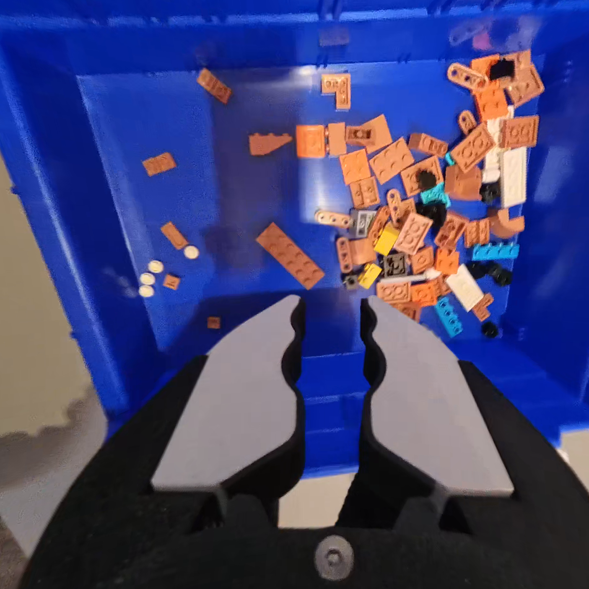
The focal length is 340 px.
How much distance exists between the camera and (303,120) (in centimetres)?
20.6

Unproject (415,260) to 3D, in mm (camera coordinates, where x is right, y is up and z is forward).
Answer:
(84, 22, 226)

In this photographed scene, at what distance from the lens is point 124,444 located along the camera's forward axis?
0.236 ft

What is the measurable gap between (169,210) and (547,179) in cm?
23.2

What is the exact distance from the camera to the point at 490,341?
0.244 m

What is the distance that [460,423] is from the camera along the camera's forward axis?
7.0 cm

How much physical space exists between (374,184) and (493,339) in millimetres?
151

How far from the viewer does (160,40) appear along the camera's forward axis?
0.168 metres

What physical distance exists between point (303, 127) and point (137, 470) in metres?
0.191

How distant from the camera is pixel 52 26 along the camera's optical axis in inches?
6.05

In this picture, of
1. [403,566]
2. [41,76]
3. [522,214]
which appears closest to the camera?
[403,566]

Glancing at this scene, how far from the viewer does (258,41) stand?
170mm

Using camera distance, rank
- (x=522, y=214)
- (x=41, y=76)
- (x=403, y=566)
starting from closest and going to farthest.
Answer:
(x=403, y=566)
(x=41, y=76)
(x=522, y=214)

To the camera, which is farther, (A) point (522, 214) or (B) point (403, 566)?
(A) point (522, 214)

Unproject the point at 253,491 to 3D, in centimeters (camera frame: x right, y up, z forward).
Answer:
(-0.8, -4.0, 6.6)

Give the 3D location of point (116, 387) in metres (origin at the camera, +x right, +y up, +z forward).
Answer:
(-0.103, -0.056, 0.209)

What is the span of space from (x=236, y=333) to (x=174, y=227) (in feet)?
0.464

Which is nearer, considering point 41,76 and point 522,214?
point 41,76

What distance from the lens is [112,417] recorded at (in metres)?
0.215

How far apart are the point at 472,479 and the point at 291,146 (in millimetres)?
199

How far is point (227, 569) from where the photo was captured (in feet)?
0.153
